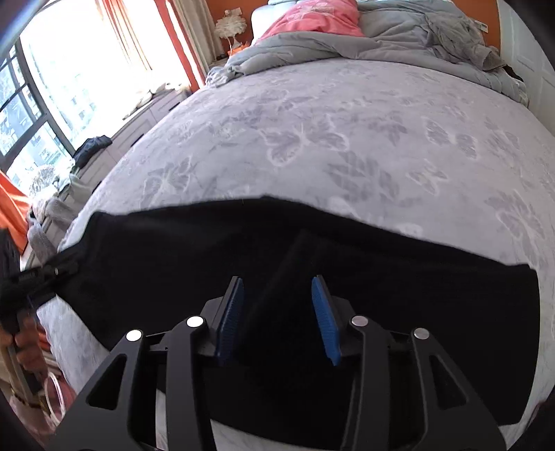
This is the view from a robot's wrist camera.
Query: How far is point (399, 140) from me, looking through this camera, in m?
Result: 0.289
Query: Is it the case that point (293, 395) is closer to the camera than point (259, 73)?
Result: yes
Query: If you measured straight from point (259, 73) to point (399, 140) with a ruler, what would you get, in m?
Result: 0.685
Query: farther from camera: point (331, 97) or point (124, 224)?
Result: point (331, 97)
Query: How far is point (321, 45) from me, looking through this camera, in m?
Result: 0.657
